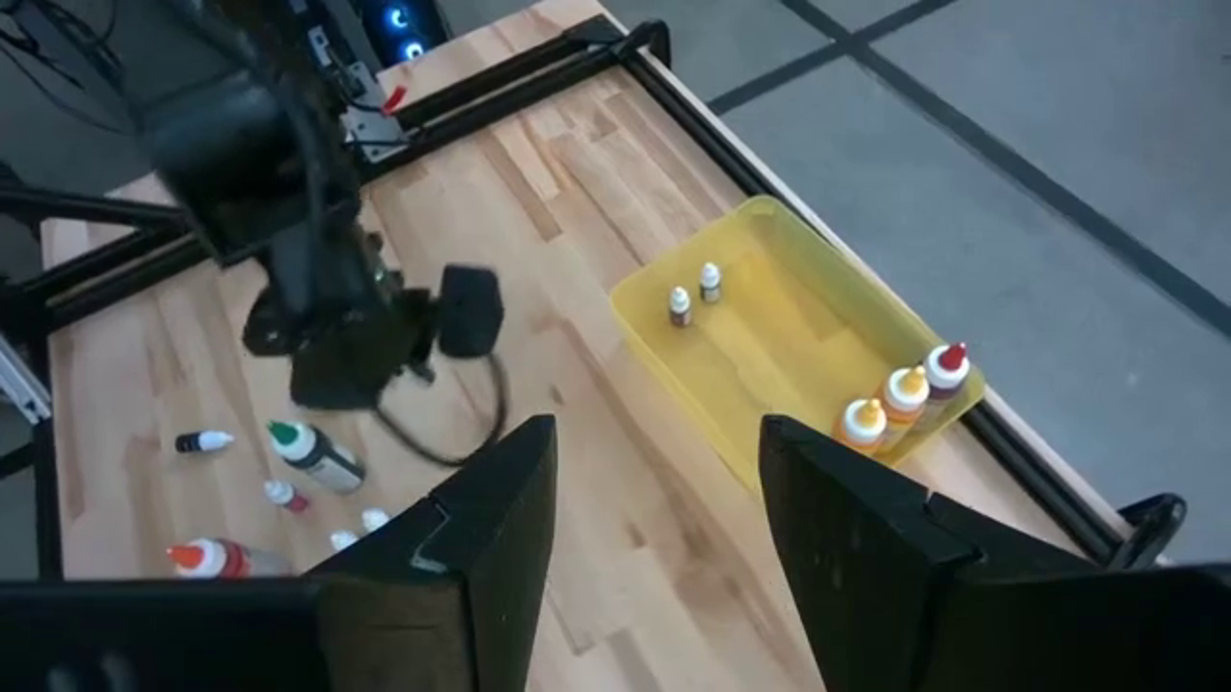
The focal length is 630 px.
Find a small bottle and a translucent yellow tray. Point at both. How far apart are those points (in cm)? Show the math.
Small bottle: pixel (304, 448), depth: about 47.5 cm
Translucent yellow tray: pixel (797, 345), depth: about 56.8 cm
Offset across the image: about 40.9 cm
Depth offset = 56.8 - 47.5 = 9.3 cm
Distance = sqrt(offset across the image^2 + depth offset^2) = sqrt(40.9^2 + 9.3^2) = 41.9 cm
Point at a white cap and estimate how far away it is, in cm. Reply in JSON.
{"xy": [712, 275], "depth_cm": 56.8}
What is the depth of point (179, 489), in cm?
56.7
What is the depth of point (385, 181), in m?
0.736
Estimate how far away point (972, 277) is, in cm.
154.7
